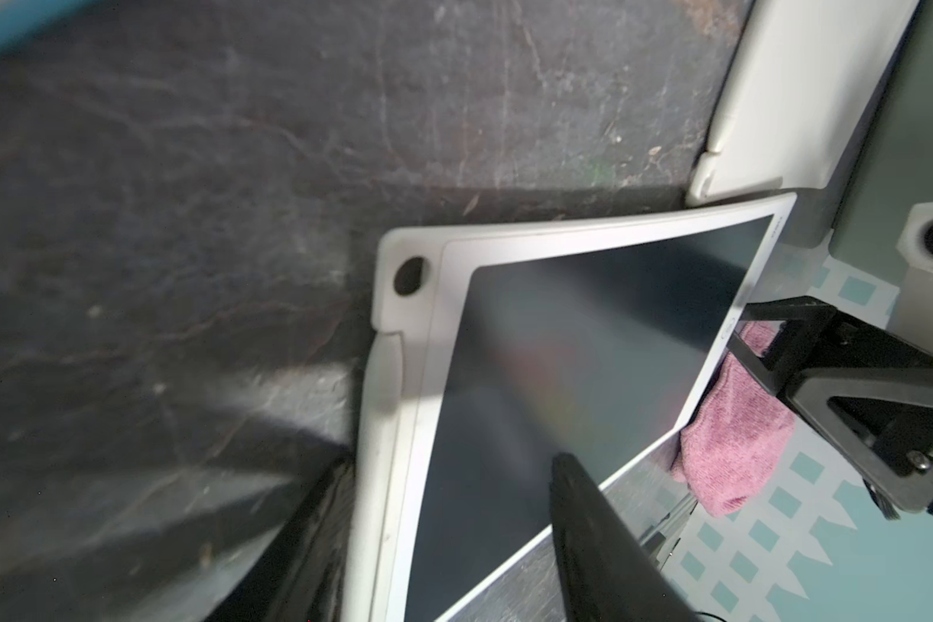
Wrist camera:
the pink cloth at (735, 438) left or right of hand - Right
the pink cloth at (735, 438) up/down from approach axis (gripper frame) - Down by 19 centimeters
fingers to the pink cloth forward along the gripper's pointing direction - 17 centimeters
